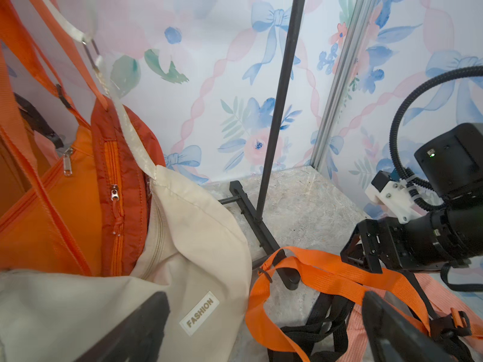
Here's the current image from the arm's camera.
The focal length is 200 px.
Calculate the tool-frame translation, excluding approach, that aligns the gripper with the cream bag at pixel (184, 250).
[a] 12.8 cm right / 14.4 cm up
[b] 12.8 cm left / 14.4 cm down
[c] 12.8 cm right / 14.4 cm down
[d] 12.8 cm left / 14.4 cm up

b

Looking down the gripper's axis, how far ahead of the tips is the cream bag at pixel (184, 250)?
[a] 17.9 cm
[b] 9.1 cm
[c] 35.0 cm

a

